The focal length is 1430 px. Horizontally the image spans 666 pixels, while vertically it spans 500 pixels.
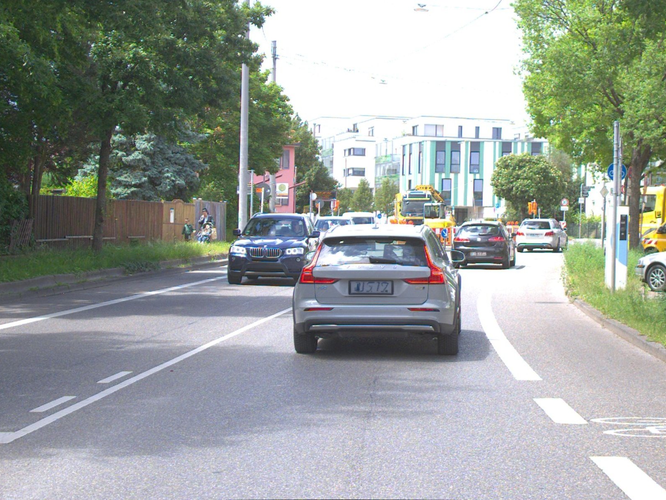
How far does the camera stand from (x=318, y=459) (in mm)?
9197

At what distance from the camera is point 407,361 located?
51.0 ft

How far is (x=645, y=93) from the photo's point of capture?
37.9 m

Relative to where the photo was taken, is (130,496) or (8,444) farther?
(8,444)

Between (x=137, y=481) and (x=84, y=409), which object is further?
(x=84, y=409)

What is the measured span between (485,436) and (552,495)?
2113mm

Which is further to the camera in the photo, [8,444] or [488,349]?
[488,349]

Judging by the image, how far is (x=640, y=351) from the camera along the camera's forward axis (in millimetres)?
17043

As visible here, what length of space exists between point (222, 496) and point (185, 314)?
14.6m

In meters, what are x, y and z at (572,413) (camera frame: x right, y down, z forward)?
(1.93, 1.31, 11.49)

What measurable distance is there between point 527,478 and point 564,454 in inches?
35.7

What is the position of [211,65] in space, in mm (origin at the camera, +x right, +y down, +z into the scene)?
(-3065, -4624, 35948)

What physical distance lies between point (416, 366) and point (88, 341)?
4.67 metres

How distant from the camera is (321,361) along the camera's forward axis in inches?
615

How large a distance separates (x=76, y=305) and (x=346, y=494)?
55.7 ft

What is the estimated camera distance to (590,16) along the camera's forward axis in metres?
39.6

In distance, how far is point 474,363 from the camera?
1556 cm

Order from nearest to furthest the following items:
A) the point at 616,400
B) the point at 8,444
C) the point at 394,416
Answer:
the point at 8,444 < the point at 394,416 < the point at 616,400

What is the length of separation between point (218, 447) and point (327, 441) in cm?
79

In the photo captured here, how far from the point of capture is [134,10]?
924 inches

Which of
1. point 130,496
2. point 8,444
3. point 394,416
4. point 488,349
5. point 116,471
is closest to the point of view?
point 130,496

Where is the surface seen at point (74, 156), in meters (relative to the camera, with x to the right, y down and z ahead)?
(-7.80, -2.81, 43.02)

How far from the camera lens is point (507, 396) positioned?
12584 millimetres
